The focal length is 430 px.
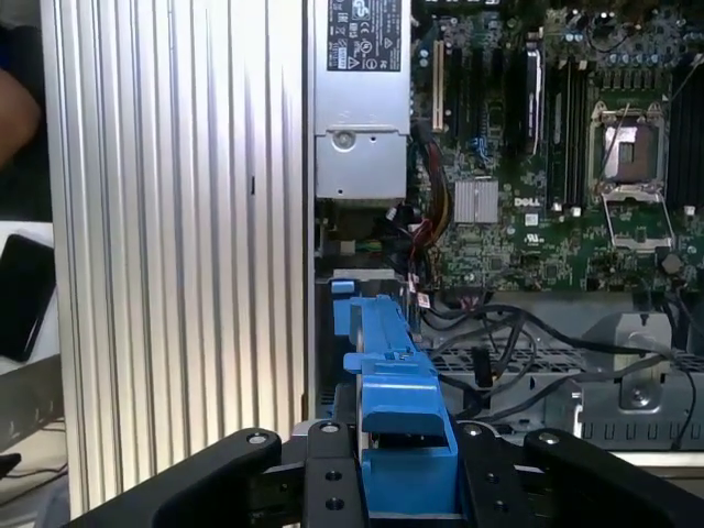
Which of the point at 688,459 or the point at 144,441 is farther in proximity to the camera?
the point at 144,441

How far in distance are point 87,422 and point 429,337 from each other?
1.307ft

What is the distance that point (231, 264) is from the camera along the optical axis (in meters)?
0.471

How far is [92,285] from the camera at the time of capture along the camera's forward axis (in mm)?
478

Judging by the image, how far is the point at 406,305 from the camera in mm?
329

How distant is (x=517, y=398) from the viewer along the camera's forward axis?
1.224ft

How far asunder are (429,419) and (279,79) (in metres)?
0.442

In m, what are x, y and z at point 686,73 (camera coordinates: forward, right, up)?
(0.429, 0.334, 0.194)

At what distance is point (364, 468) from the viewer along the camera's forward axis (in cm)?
9.2

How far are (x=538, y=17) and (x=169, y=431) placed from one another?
0.561 m

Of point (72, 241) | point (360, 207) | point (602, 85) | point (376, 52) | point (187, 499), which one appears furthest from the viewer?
point (72, 241)

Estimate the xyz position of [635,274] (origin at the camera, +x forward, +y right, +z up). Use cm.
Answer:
(44.8, 29.5, -0.8)

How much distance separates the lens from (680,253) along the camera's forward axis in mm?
446

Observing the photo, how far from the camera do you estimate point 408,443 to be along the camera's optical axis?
0.097 metres

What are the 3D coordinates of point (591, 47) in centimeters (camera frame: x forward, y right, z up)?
(42.7, 23.8, 21.9)

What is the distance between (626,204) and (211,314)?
456 millimetres

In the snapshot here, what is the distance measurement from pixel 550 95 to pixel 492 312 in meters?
0.229

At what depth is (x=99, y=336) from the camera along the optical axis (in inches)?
18.84

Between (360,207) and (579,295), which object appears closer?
(360,207)

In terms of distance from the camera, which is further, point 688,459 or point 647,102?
point 647,102

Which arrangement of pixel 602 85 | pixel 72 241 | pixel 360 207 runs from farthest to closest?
pixel 72 241 > pixel 602 85 > pixel 360 207

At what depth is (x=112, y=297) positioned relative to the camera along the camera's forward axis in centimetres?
47.9

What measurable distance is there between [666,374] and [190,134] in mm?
515
